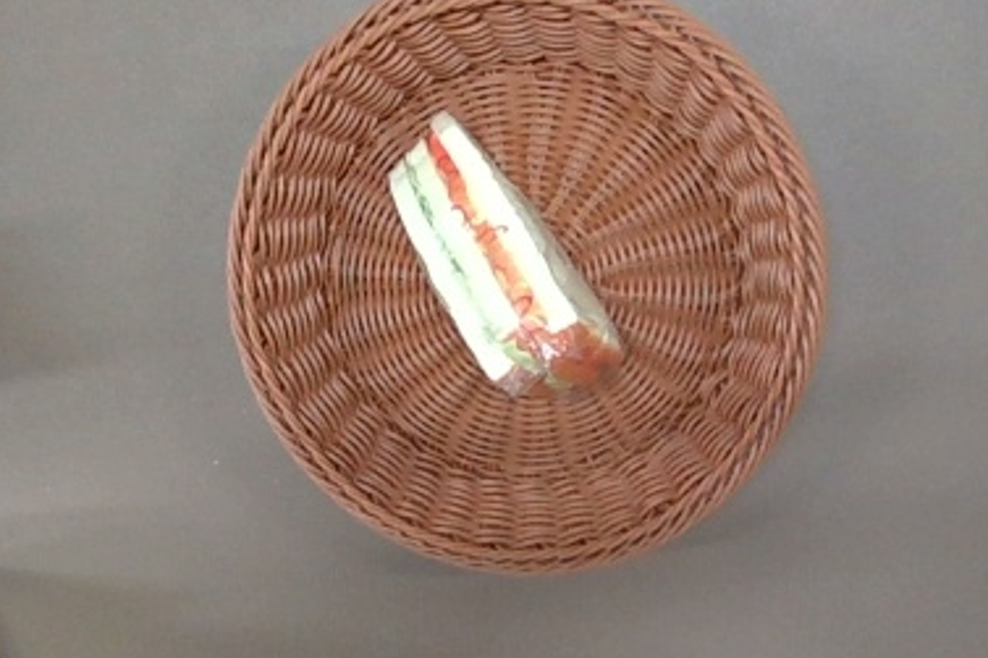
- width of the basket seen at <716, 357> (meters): 0.287
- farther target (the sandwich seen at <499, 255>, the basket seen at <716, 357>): basket
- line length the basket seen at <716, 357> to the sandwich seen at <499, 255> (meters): 0.148
